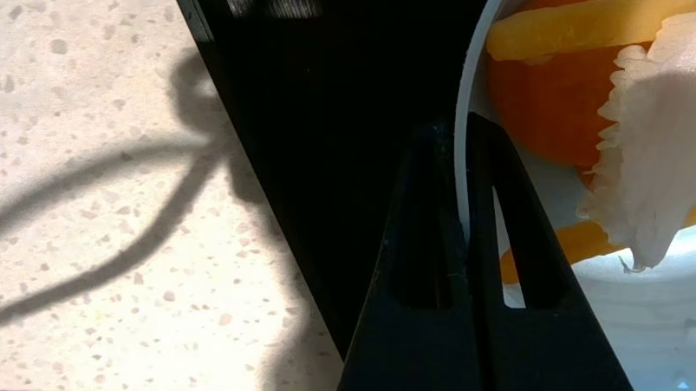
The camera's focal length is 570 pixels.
### What depth does the camera see the tray at pixel (337, 18) at? In cm, please.
13.5 cm.

### From the camera, how far is the surface at (227, 123)? In cm, please.
15.9 cm.

### how far away is the surface at (104, 126) from the camera in this shot
In cm, please.
16.8 cm.

### I'd like the distance from the camera to the surface at (42, 302). In cm, please.
20.6 cm.

### Where along the depth axis is the surface at (179, 310), counting from the camera? In cm, please.
20.0 cm.

### Would you say the surface at (92, 204) sits under 10 cm away from the camera?
No.

